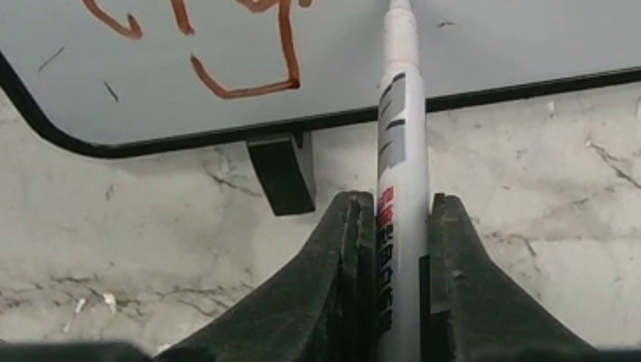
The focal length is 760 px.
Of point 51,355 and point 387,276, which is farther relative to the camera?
point 387,276

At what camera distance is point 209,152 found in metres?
0.257

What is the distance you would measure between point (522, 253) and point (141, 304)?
0.124 m

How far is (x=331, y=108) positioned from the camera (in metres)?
0.223

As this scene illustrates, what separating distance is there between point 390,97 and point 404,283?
0.164ft

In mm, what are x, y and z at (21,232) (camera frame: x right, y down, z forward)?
(-95, 16, 265)

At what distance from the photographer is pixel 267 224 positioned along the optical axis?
254 millimetres

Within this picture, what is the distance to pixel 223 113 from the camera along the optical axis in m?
0.224

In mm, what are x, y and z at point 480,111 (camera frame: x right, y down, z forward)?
(53, -23, 244)

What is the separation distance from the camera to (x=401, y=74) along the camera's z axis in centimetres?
16.2

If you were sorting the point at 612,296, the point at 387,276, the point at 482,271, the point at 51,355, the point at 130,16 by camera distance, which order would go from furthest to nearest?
the point at 612,296 > the point at 130,16 > the point at 387,276 > the point at 482,271 > the point at 51,355

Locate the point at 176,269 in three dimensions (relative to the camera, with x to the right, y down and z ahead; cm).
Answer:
(-4.5, 2.8, 25.8)

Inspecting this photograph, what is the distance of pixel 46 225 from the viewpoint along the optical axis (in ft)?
0.865

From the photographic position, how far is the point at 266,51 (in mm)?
207

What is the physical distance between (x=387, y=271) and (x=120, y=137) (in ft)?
0.422

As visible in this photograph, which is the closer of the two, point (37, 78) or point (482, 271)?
point (482, 271)

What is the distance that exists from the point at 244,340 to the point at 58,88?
0.153 meters

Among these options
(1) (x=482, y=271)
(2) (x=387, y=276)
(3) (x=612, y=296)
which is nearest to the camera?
(1) (x=482, y=271)

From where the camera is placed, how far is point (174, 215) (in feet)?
0.847

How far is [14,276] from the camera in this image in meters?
0.265

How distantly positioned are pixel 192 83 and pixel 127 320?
0.088 m

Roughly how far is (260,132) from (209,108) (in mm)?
17

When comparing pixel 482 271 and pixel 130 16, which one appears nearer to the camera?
pixel 482 271
